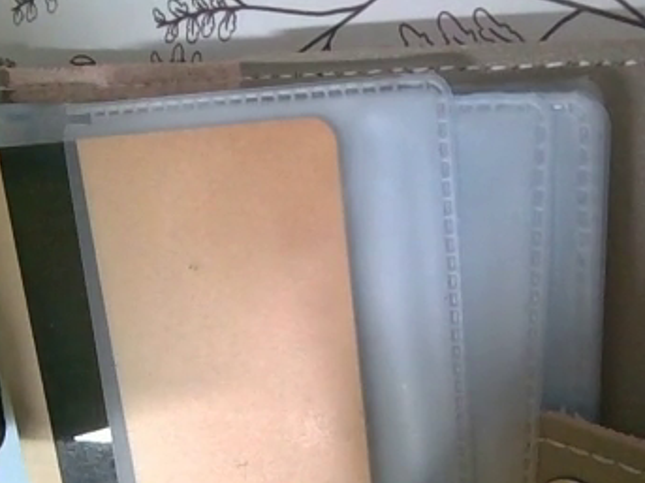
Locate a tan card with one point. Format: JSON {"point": [217, 361]}
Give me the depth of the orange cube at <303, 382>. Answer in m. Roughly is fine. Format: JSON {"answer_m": null}
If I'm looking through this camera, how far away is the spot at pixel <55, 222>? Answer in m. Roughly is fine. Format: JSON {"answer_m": 0.10}
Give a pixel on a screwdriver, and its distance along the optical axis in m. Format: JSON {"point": null, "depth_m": null}
